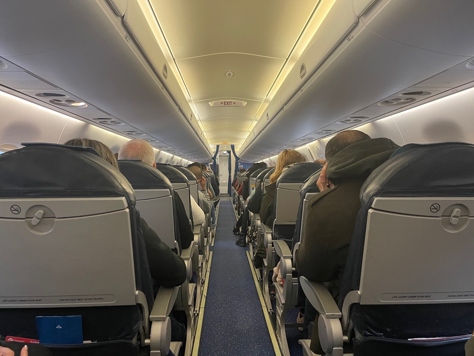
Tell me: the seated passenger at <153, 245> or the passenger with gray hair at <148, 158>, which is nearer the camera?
Going with the seated passenger.
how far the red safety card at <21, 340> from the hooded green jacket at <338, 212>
Looks like 1187 millimeters.
